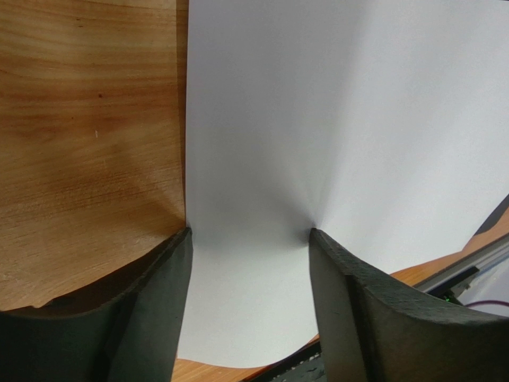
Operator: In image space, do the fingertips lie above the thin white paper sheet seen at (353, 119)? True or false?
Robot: False.
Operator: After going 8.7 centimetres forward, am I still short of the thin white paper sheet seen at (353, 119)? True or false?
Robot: False
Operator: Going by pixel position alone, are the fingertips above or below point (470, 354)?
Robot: Above.
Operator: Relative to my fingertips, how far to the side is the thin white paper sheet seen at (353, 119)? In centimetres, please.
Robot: 4.6 centimetres right.
